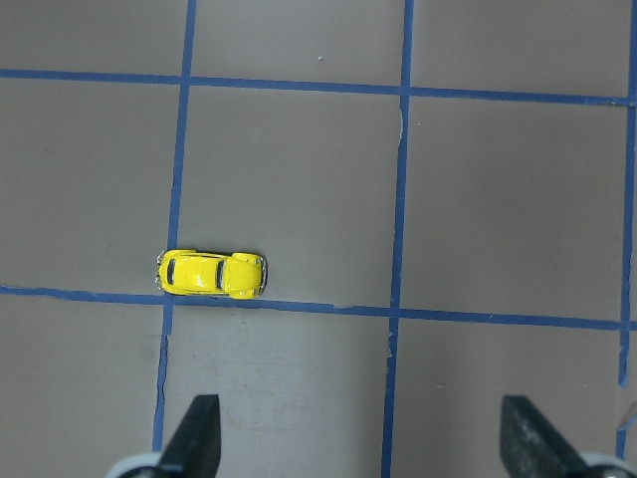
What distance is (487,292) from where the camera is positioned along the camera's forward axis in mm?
489

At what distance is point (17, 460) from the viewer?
48.8 cm

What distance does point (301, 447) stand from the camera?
1.587 feet

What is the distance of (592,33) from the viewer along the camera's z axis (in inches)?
19.70

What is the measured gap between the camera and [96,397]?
490mm

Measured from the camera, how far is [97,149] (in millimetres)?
504

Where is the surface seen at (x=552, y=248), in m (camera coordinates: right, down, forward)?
(0.246, 0.008, 0.490)

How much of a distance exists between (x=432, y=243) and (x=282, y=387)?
0.22 meters

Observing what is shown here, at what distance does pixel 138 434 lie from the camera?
0.49m

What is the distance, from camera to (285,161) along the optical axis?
50.0 centimetres

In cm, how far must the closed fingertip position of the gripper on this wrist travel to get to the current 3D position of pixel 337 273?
33.3

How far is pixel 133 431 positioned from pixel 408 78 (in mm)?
479

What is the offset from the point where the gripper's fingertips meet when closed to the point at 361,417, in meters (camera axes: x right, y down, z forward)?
(0.030, 0.128, 0.324)

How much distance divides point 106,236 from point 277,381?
0.24 meters

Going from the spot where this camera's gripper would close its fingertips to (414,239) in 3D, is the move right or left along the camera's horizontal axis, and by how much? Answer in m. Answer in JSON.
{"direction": "right", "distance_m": 0.087}

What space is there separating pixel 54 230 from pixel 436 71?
1.474 ft

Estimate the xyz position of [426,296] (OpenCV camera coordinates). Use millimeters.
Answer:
(112, 59, 490)

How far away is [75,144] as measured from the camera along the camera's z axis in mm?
504

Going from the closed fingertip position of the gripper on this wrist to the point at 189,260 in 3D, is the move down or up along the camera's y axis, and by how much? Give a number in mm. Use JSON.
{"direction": "up", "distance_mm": 38}

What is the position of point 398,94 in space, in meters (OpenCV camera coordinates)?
(0.084, -0.159, 0.501)

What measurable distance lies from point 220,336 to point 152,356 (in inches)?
2.96

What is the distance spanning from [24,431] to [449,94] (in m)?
0.58
